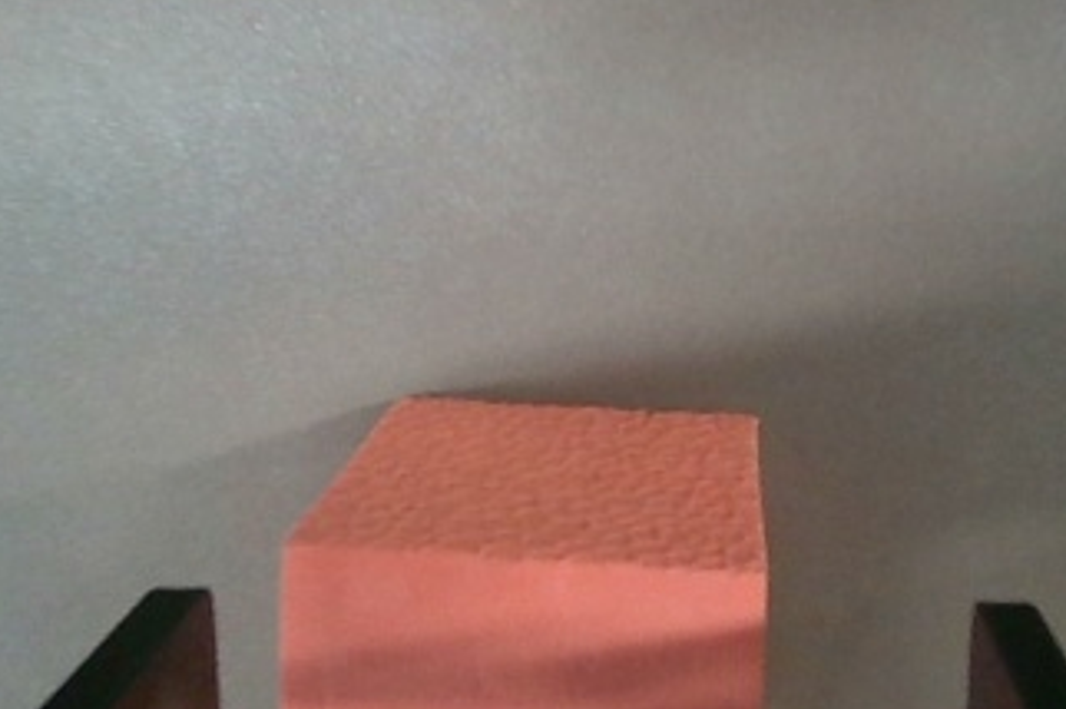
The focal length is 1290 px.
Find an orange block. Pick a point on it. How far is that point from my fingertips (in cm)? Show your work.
Where the fingertips would meet: pixel (595, 668), depth ≈ 16.4 cm
Orange block: pixel (528, 584), depth ≈ 15.4 cm
Forward = object depth - fingertip depth = 15.4 - 16.4 = -1.0 cm
Right of the fingertips ≈ -0.7 cm
Down from the fingertips ≈ -1.4 cm
Distance = √(forward² + right² + down²) = √((-1.0)² + (-0.7)² + (-1.4)²) = 1.9 cm
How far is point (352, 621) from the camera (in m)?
0.154
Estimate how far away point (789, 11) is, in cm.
20.2
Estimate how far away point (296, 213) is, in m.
0.207
